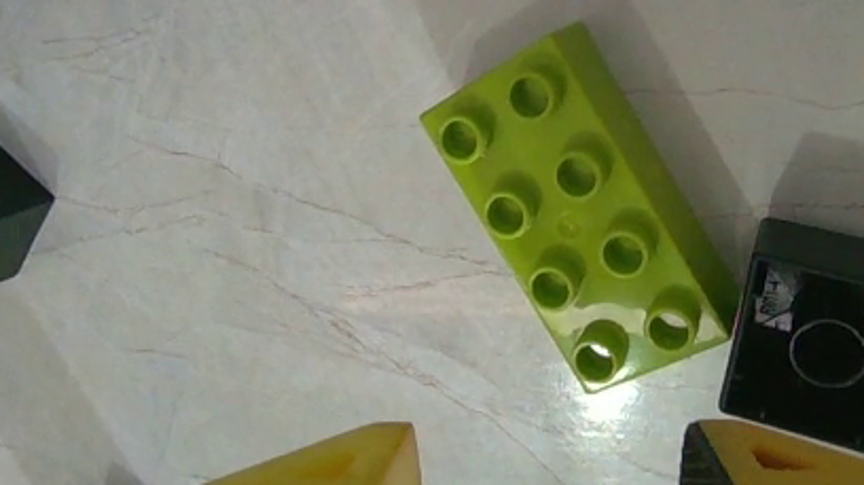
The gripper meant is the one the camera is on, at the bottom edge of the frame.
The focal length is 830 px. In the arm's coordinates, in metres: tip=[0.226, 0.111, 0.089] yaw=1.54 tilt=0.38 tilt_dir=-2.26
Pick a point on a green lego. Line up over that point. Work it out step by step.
Green lego: at (545, 149)
Going straight down, the gripper lands at: (653, 273)
Gap right in the image: about -0.020 m
Gap up in the image: about 0.021 m
Image right, in the arm's axes = (cos(yaw), sin(yaw)) = (cos(1.54), sin(1.54)) = (0.031, 1.000)
Image up, in the arm's axes = (-sin(yaw), cos(yaw)) = (-1.000, 0.031)
Move = gap right * image right + gap up * image up = -0.020 * (0.031, 1.000) + 0.021 * (-1.000, 0.031) = (-0.022, -0.019) m
Target = tip + move = (0.226, 0.111) + (-0.022, -0.019) = (0.204, 0.092) m
Length of the move = sqrt((-0.022)^2 + (-0.019)^2) = 0.029 m
Already lined up (within 0.02 m)? 0.029 >= 0.02, so no
